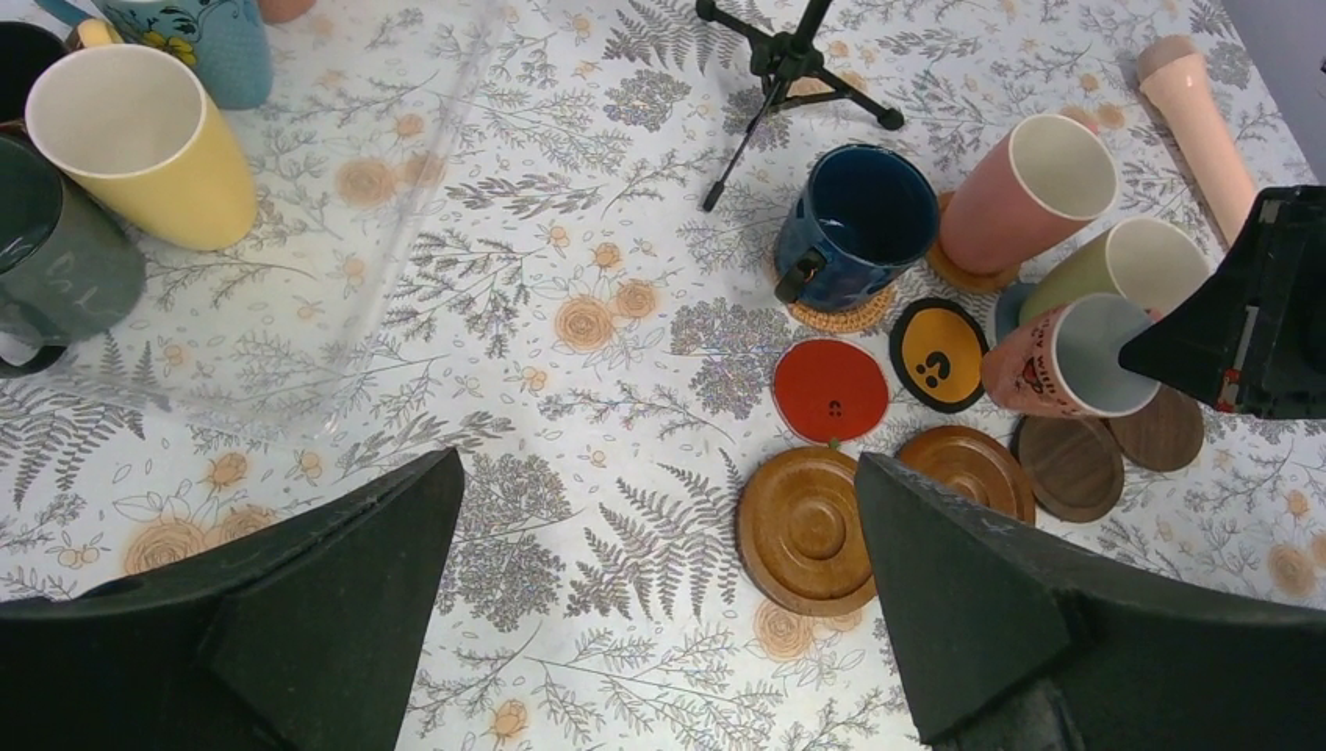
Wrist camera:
From the camera's view, which way should the pink cup near (1065, 160) be slid if it is meant to get closer to the black cup near (71, 262) sideways: left or right? -> Left.
If the box drawn around the pink cup near (1065, 160) is expanded until it covers the black cup near (71, 262) too, which vertical edge of the box stays where it was, the right or left one? -> Right.
